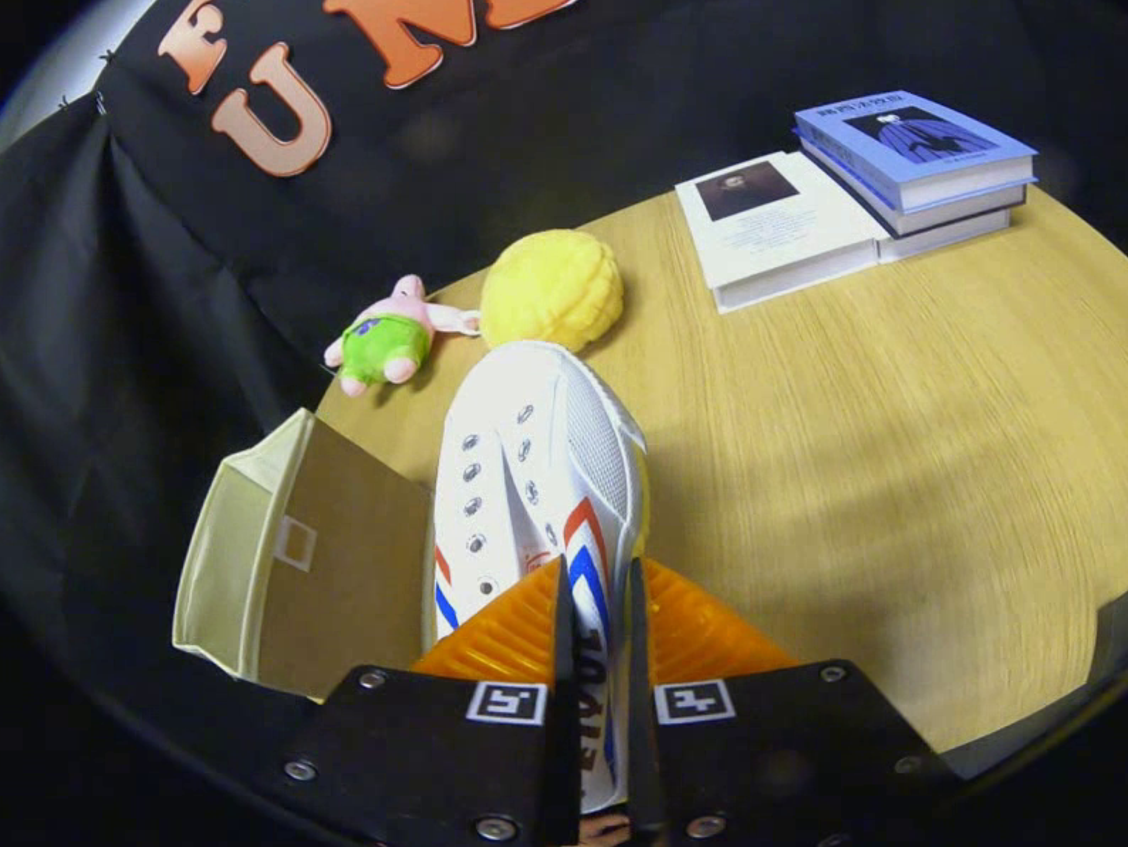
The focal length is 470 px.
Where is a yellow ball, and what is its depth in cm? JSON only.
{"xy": [550, 300], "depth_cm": 41.6}
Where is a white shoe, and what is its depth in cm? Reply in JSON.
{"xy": [543, 454], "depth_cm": 15.5}
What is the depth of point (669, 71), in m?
0.552
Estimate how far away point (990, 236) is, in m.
0.308
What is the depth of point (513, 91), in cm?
59.9
